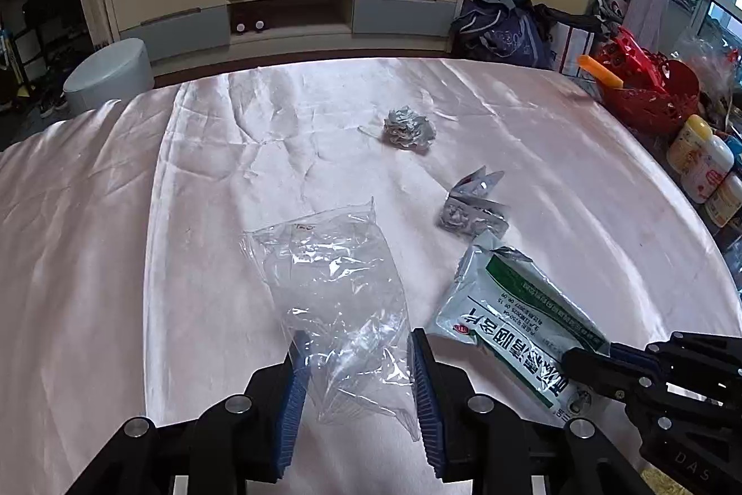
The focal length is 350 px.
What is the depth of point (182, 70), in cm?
114.9
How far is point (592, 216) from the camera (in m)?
0.274
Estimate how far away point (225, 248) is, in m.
0.223
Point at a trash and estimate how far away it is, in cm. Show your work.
Location: (408, 130)
Endpoints: (387, 117), (430, 143)
Size in pixels = √((430 - 387)² + (143 - 117)²) = 50 px
Physical size ≈ 4.4 cm
Distance from the camera = focal length × physical size / size in pixels = 350 × 4.4 / 50 = 30.8 cm
